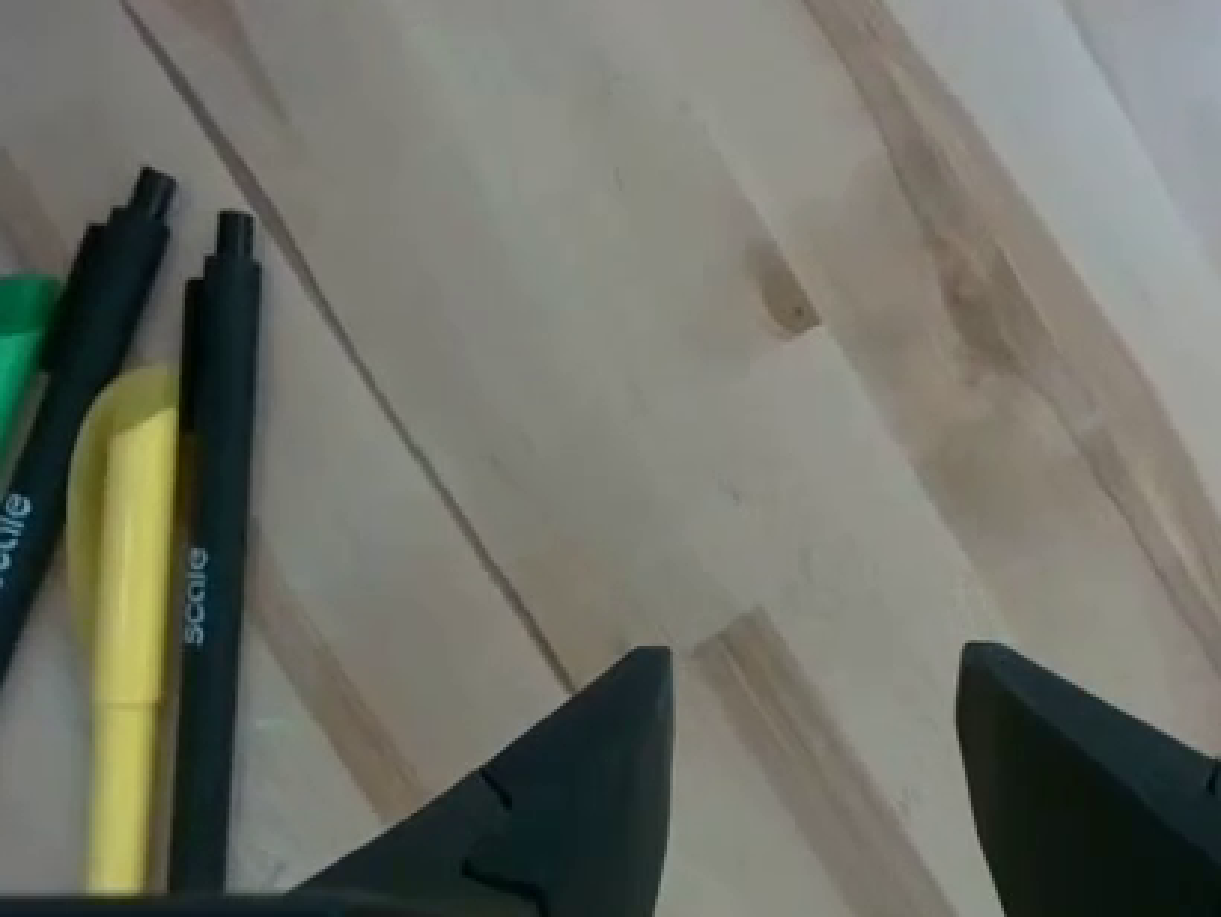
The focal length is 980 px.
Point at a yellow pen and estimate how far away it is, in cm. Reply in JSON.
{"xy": [126, 448], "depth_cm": 17.7}
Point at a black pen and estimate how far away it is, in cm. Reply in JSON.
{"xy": [126, 242], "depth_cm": 18.1}
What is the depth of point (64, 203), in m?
0.186
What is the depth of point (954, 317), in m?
0.215
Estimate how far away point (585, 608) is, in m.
0.200
